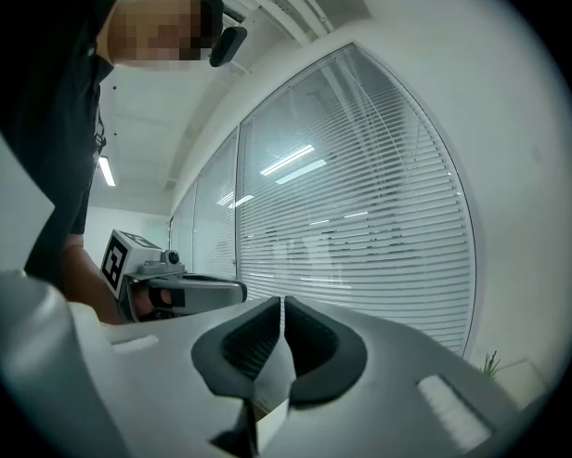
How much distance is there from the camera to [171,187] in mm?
3467

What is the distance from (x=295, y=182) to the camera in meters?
0.670

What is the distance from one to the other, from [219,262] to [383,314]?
1.099m

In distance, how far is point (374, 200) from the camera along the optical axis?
45.4cm

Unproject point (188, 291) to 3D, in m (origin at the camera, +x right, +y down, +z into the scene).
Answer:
(-0.090, 0.059, 0.110)

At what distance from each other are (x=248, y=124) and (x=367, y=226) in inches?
50.62

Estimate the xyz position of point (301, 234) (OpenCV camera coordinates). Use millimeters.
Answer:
(68, 25, 621)

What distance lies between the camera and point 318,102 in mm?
620

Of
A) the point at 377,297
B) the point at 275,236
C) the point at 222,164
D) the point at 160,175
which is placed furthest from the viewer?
the point at 160,175

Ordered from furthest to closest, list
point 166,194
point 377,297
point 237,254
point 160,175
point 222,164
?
1. point 166,194
2. point 160,175
3. point 222,164
4. point 237,254
5. point 377,297

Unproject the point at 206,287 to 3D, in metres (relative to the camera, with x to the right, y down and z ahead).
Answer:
(-0.076, 0.057, 0.119)

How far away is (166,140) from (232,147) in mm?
2341

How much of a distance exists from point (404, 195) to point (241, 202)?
906mm

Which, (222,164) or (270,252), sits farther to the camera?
(222,164)

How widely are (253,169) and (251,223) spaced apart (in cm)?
38.1

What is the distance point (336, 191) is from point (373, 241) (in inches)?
9.43

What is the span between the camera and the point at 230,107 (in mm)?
1363

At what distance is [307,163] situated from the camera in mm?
638

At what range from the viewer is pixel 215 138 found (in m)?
1.484

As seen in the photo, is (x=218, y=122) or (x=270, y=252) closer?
(x=270, y=252)

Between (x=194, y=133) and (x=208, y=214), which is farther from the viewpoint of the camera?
(x=194, y=133)

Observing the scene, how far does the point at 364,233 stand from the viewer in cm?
46.3

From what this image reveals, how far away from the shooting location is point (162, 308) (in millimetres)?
96
